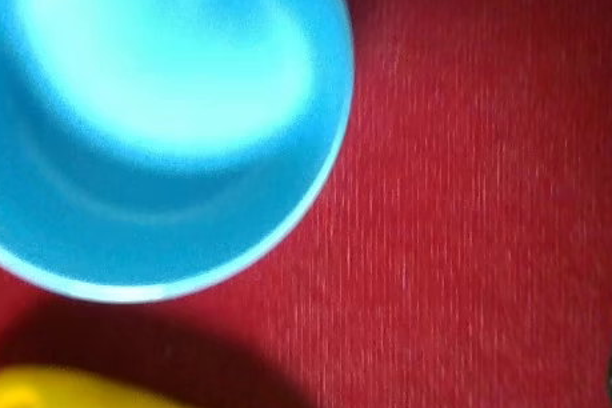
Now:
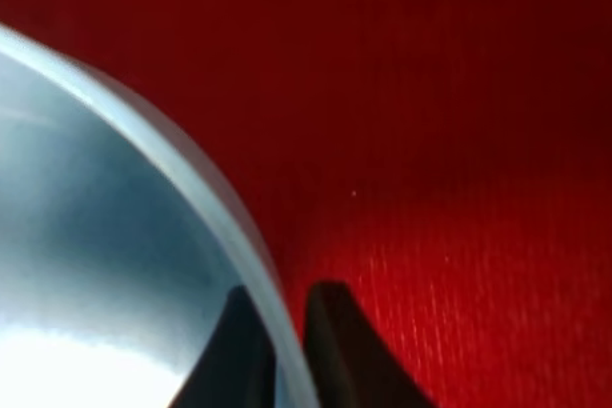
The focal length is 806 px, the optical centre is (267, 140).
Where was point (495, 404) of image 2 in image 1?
[389, 154]
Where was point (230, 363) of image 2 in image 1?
on the gripper
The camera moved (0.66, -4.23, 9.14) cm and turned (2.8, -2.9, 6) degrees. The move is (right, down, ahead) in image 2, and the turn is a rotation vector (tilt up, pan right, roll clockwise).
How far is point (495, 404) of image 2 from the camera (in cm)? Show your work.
In image 1: (389, 154)
Lens distortion: small
Corrected for the turn = (389, 154) rotated by (-2.8, 2.9, -6) degrees = (434, 179)
Parallax in y = 179 - 404 = -225 px
Pixels from centre = 179 - 140 = 39 px
Depth = (focal length · move down - pixels from centre · move ahead) / parallax = (806 · (-4.23) - 39 · 9.14) / (-225) = (-3409.38 - 356.46) / (-225) = -3765.84 / (-225) = 16.7 cm
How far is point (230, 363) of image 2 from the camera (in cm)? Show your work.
In image 1: it moves with the camera, so can't triangulate
Depth by eye ≈ 9.6 cm
